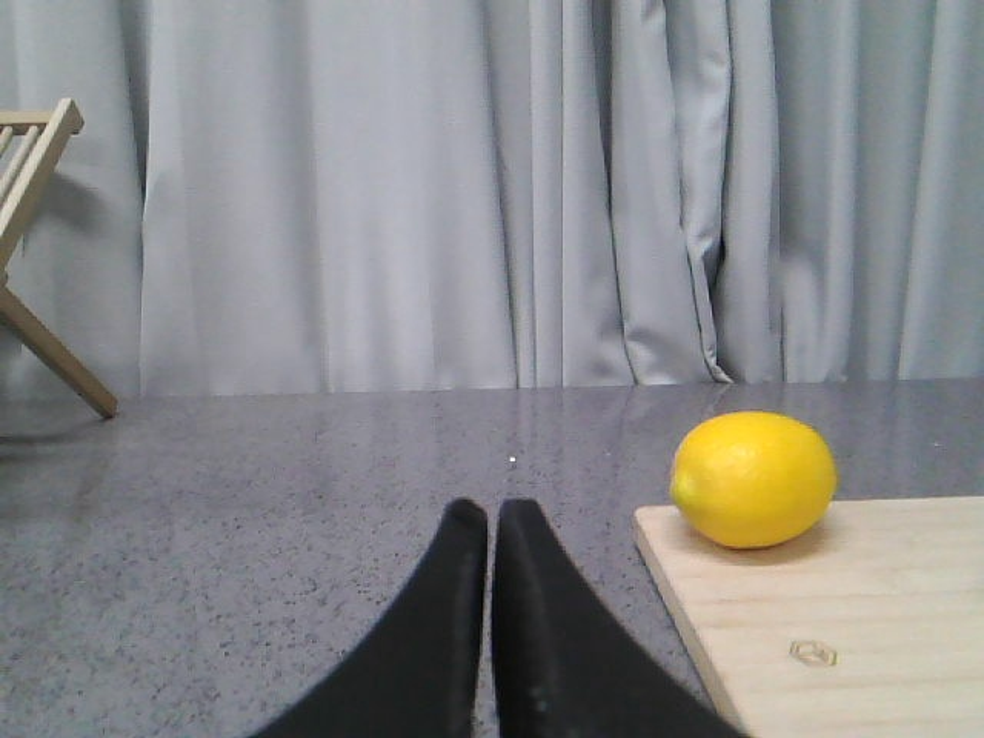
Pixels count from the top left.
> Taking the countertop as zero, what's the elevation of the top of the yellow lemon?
8 centimetres
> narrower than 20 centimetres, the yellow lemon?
yes
